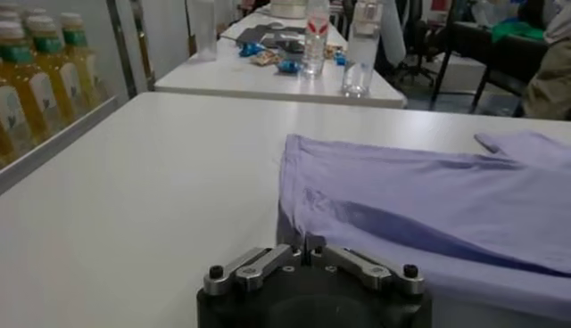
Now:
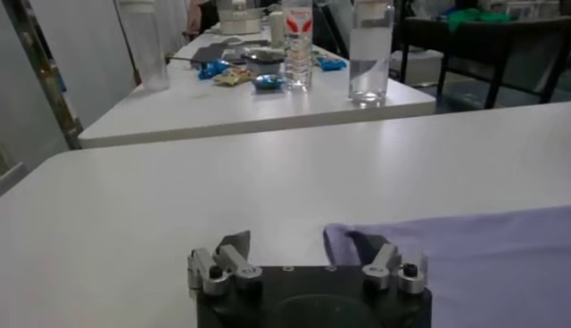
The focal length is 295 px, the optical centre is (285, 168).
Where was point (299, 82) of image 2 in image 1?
[311, 70]
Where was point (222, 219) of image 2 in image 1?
[231, 138]
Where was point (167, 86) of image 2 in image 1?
[214, 58]
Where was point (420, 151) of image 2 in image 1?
[362, 127]
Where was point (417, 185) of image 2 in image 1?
[345, 142]
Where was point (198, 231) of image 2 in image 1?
[218, 141]
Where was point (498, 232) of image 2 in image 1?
[370, 167]
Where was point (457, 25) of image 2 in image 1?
[500, 37]
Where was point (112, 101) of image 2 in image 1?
[167, 61]
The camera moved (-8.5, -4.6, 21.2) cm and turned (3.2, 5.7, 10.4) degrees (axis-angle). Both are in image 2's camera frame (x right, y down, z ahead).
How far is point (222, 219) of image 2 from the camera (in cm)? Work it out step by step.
In image 1: (231, 138)
Lens distortion: small
Corrected for the turn = (231, 138) rotated by (-3.2, -5.7, -10.4) degrees = (197, 167)
Parallax in y = 167 - 219 = -52 px
Pixels from centre = 167 - 168 = -1 px
Depth = (focal length * move down - pixels from centre * move ahead) / parallax = (295 * (-4.6) - (-1) * 21.2) / (-52) = (-1357 - (-21.2)) / (-52) = -1335.8 / (-52) = 25.7 cm
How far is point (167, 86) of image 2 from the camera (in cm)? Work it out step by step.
In image 1: (214, 58)
Lens distortion: small
Corrected for the turn = (214, 58) rotated by (-3.2, -5.7, -10.4) degrees = (166, 90)
Parallax in y = 90 - 86 = 4 px, too small to triangulate
Depth by eye: about 68.5 cm
